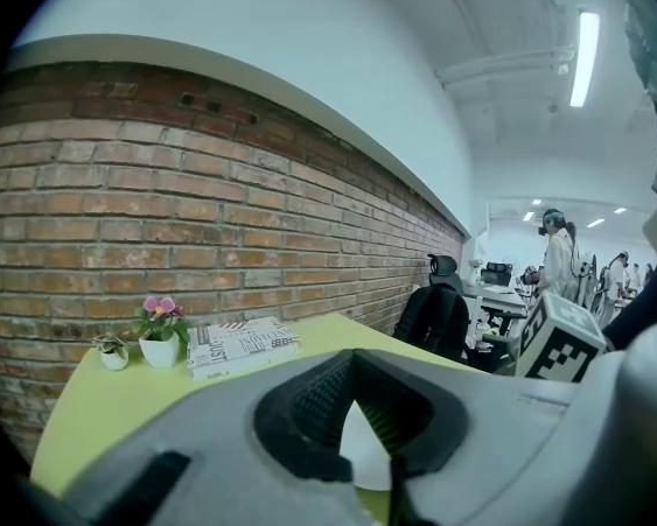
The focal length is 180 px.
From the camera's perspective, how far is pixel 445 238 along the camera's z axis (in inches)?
62.73

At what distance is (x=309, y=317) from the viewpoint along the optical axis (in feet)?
2.08

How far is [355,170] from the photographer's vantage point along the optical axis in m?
0.69

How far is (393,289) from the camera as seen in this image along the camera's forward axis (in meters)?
0.99

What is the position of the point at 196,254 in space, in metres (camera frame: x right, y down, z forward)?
(-0.331, -0.021, 0.394)

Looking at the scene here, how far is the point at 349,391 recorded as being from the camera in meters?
0.09

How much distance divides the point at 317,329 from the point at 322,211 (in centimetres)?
40.7

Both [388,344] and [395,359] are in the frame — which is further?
[388,344]

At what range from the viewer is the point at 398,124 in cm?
63.4

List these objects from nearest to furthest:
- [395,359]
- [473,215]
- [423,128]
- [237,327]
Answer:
1. [395,359]
2. [237,327]
3. [423,128]
4. [473,215]

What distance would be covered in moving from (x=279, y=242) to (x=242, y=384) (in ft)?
1.61

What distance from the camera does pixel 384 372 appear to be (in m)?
0.08

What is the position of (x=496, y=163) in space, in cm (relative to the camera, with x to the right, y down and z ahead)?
(261.7, -161.9, 185.3)

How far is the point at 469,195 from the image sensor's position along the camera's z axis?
1833 millimetres

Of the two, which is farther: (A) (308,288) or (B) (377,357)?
(A) (308,288)

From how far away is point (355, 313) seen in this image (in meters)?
0.79

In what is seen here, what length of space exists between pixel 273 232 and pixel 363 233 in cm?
40.7

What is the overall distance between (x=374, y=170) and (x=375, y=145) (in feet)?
0.64

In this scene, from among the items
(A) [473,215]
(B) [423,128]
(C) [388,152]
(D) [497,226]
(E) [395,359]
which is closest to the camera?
(E) [395,359]

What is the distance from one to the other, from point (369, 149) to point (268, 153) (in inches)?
15.35

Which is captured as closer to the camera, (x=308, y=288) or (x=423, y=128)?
(x=308, y=288)

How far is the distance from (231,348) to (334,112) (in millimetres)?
677

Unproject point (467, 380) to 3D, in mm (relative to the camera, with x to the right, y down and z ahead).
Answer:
(60, 53, 55)
